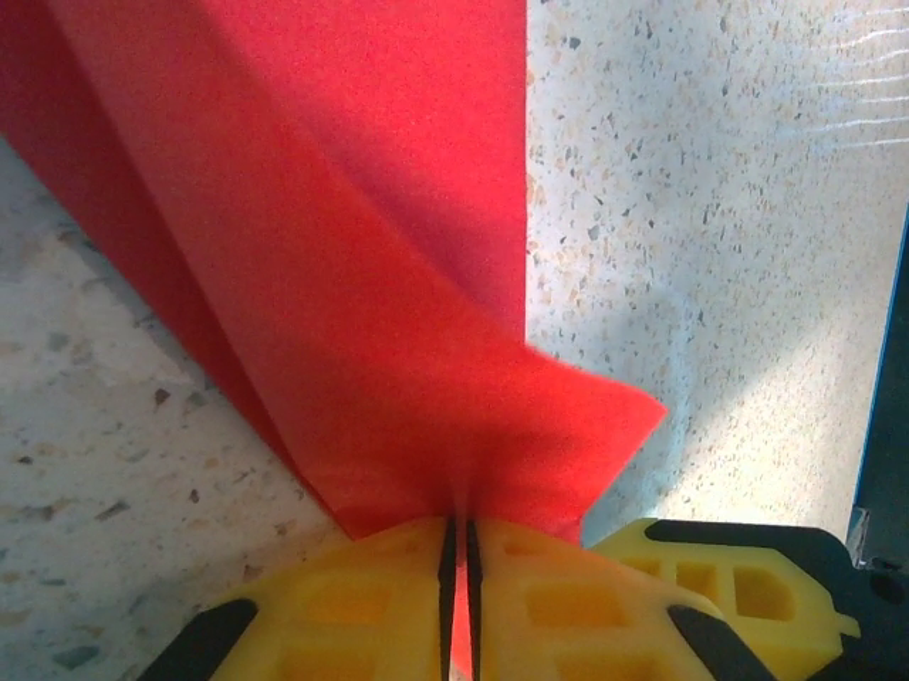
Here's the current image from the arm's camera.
the red sheet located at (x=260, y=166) fingertip range (m): 0.066
